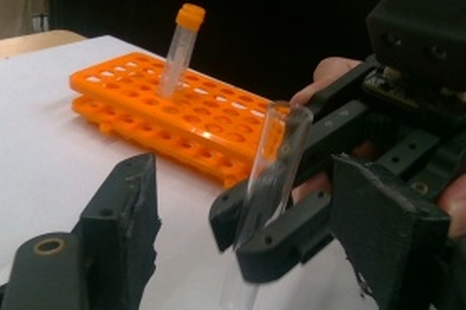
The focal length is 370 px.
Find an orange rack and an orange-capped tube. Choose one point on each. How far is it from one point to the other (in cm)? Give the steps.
Orange rack: at (198, 128), depth ≈ 32.3 cm
Orange-capped tube: at (191, 12), depth ≈ 31.8 cm
Offset across the image ≈ 10.1 cm
Depth offset = 32.3 − 31.8 = 0.5 cm
Straight-line distance = √(offset across the image² + depth offset²) = √(10.1² + 0.5²) = 10.1 cm
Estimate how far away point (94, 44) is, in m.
0.57
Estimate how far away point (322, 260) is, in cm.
29.3
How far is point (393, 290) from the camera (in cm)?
7.4
